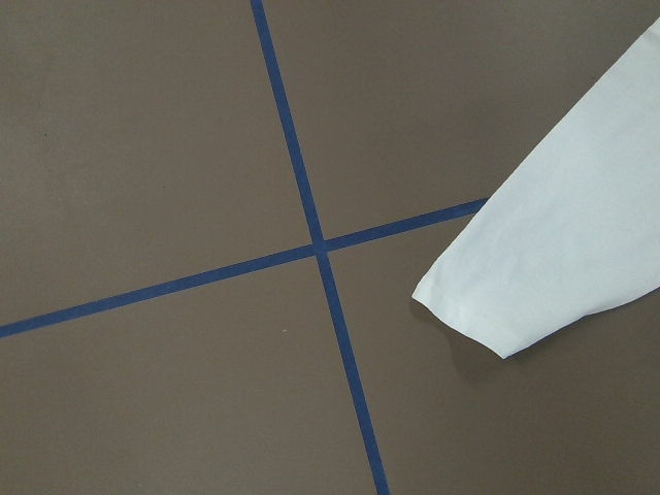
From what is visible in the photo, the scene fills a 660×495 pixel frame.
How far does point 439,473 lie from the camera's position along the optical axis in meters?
0.38

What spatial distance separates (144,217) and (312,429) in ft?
0.75

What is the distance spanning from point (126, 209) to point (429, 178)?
26.0 cm

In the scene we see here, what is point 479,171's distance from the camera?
15.74 inches

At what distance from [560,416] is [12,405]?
45.4cm

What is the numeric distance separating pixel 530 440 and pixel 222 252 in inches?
11.57

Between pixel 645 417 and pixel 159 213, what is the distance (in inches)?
16.93

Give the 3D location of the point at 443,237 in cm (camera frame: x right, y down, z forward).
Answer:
(9.4, -1.0, 39.8)

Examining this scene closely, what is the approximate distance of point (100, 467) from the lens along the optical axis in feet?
1.31

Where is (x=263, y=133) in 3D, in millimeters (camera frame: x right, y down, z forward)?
(-57, -100, 411)

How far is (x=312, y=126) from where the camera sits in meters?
0.41

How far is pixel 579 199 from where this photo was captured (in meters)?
0.39

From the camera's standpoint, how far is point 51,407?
404mm

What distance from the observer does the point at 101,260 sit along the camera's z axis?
1.347 ft

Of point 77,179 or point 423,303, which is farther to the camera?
point 77,179

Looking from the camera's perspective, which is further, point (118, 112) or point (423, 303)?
point (118, 112)

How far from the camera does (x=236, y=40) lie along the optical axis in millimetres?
419

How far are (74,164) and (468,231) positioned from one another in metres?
0.34

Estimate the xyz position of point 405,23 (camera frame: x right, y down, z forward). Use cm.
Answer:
(6.5, -19.5, 41.2)

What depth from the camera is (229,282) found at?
404 millimetres
